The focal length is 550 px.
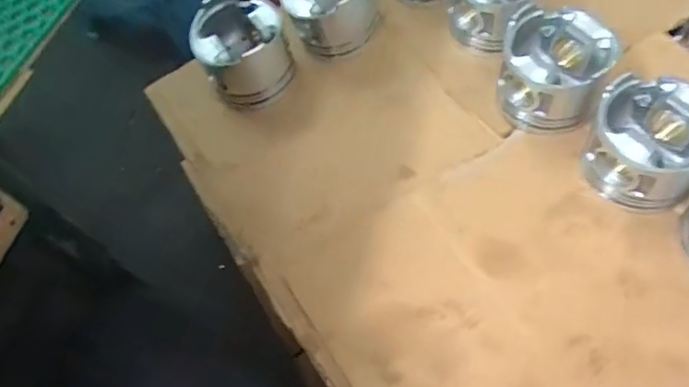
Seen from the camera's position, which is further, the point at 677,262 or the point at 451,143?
the point at 451,143

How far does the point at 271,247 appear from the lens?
1.911 ft

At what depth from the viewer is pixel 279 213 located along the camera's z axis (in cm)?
59.7

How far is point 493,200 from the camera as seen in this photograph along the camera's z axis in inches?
23.25

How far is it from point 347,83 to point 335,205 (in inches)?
7.02

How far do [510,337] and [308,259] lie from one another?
0.696 ft

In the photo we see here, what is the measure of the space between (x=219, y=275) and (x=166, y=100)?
364 mm

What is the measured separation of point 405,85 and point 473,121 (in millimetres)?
100

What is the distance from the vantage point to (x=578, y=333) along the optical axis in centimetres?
52.9

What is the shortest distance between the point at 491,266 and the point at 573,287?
8.0 cm

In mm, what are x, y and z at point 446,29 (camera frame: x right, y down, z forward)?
(131, -210, 701)

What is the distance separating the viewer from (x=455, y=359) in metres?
0.523

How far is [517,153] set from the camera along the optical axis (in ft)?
1.994

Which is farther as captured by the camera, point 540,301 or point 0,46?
point 540,301

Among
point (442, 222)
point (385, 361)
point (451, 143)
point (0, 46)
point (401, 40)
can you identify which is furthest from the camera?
point (401, 40)

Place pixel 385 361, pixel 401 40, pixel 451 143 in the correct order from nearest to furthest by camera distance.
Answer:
pixel 385 361 → pixel 451 143 → pixel 401 40

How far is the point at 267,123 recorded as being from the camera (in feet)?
2.209

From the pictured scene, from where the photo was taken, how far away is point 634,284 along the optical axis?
0.544m

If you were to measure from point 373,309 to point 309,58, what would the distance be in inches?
13.03

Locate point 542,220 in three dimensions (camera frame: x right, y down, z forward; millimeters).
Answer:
(208, 28, 581)

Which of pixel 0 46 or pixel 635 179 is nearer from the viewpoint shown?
pixel 0 46

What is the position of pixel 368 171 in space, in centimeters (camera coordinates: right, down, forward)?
(2.8, -2.5, 64.3)

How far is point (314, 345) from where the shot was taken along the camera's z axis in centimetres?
54.6
